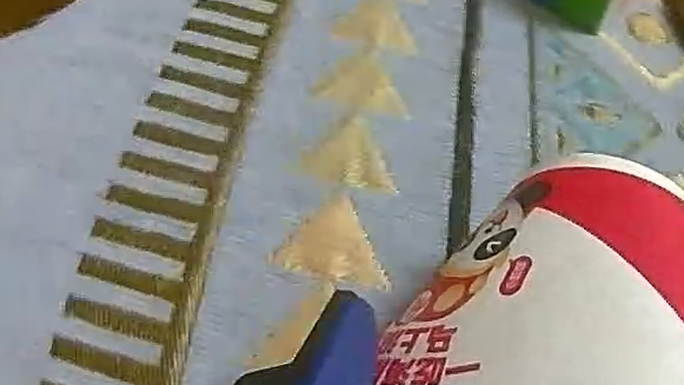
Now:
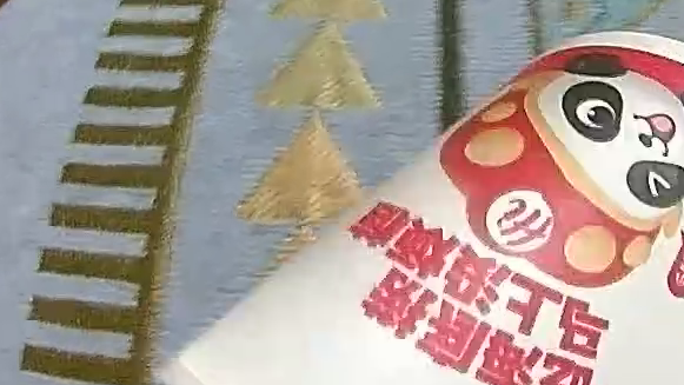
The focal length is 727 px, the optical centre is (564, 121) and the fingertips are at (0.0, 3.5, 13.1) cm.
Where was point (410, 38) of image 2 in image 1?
[427, 140]
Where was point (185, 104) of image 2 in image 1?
[228, 155]
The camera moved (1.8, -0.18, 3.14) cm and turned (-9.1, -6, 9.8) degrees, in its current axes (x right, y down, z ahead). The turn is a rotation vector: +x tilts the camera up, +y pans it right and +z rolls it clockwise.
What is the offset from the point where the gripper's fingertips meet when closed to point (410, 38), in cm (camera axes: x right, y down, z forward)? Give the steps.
Match in image 1: (427, 140)
Lens distortion: small
Without the rotation = (427, 140) rotated by (9.1, 6, -9.8) degrees = (499, 41)
Disparity in x = 499 − 410 = 89 px
Pixels from centre = 499 − 564 = -65 px
Depth = (focal length × move right − pixels from centre × move ahead) / disparity = (727 × 1.8 − (-65) × 3.14) / 89 = (1308.6 − (-204.1)) / 89 = 1512.7 / 89 = 17.0 cm
Right of the camera = (x − centre x) × depth / focal length = (410 − 564) × 17.0 / 727 = -3.6 cm
Down from the camera = (y − centre y) × depth / focal length = (38 − 121) × 17.0 / 727 = -1.9 cm
From the fingertips = (right, down, depth) − fingertips = (-3.6, -1.9, 17.0) − (0.0, 3.5, 13.1) = (-3.6, -5.4, 3.9) cm
Would the fingertips close on that exact spot? no
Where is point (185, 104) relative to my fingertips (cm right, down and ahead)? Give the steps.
Match in image 1: (228, 155)
Lens distortion: too large to triangulate
Estimated depth ≈ 14.8 cm
Right of the camera ≈ -8.6 cm
Down from the camera ≈ -0.4 cm
From the fingertips = (right, down, depth) − fingertips = (-8.6, -0.4, 14.8) − (0.0, 3.5, 13.1) = (-8.6, -3.9, 1.7) cm
Would the fingertips close on that exact spot? no
